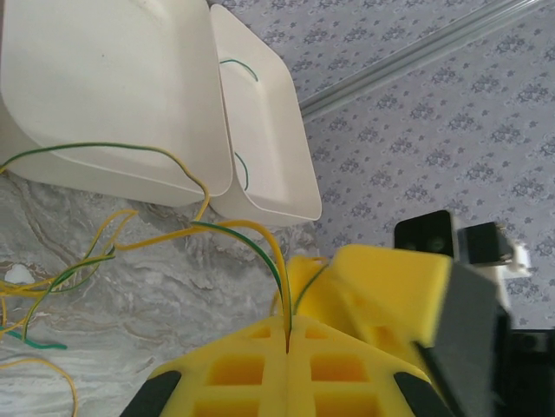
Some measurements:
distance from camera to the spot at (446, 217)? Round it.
Roughly 20 cm.
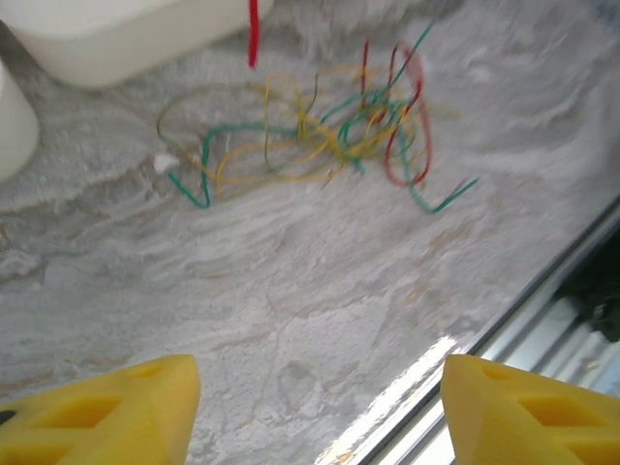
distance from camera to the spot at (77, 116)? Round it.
Roughly 33 cm.
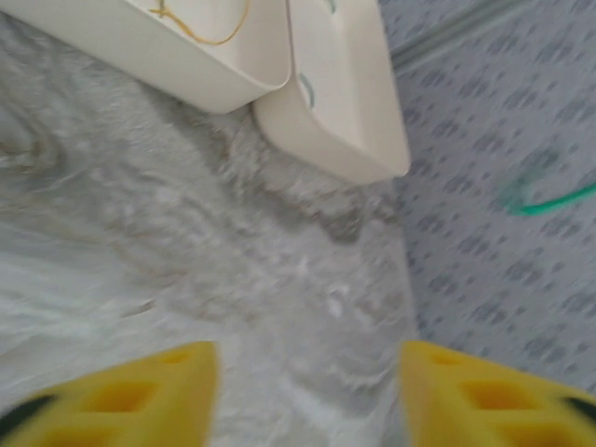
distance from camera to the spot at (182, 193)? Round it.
Roughly 31 cm.
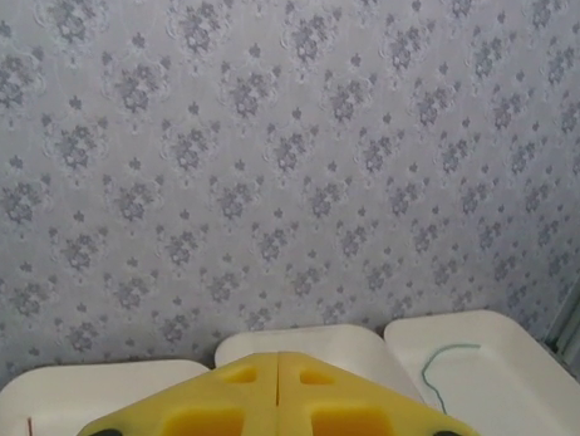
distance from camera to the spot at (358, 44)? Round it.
Roughly 53 cm.
